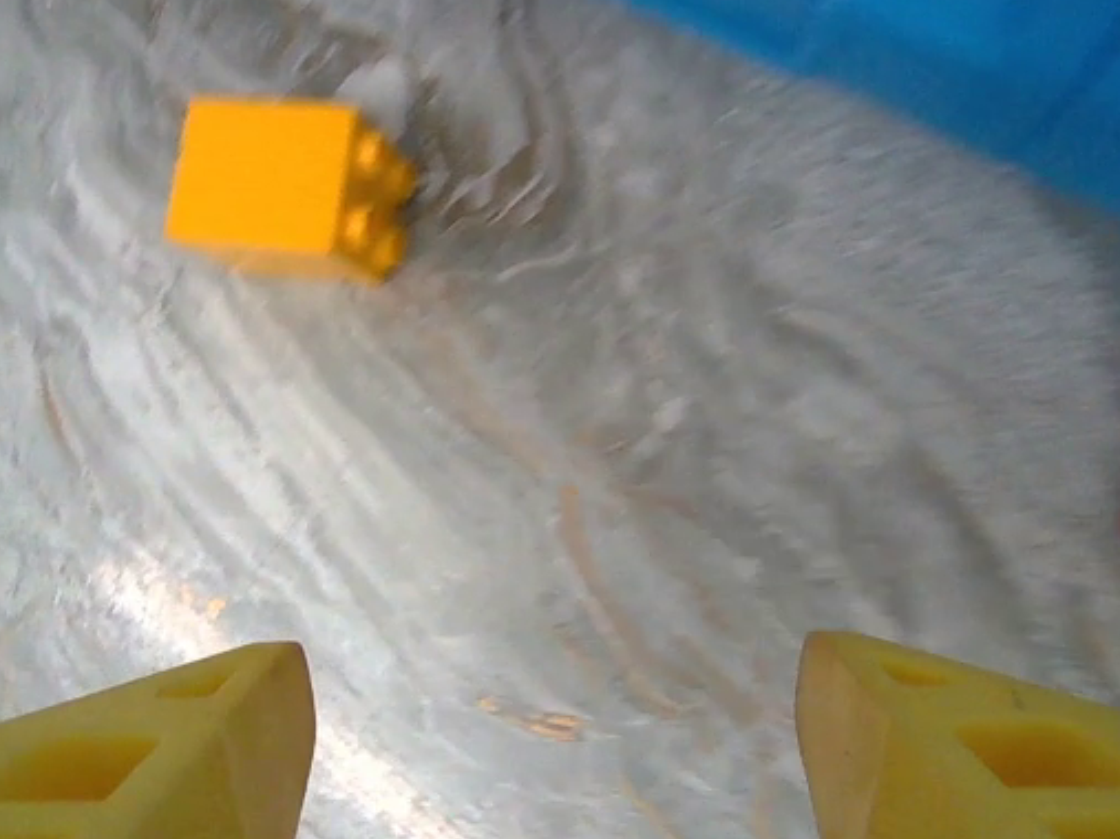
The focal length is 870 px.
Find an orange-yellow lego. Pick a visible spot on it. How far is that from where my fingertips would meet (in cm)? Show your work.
Where the fingertips would meet: pixel (556, 680), depth ≈ 9.3 cm
Orange-yellow lego: pixel (292, 184), depth ≈ 17.6 cm
Forward = object depth − fingertip depth = 17.6 − 9.3 = 8.3 cm
Right of the fingertips ≈ -5.3 cm
Down from the fingertips ≈ -7.0 cm
Straight-line distance = √(forward² + right² + down²) = √(8.3² + (-5.3)² + (-7.0)²) = 12.1 cm
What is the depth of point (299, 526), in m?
0.20
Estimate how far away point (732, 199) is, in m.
0.19
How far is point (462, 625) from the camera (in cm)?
18.9
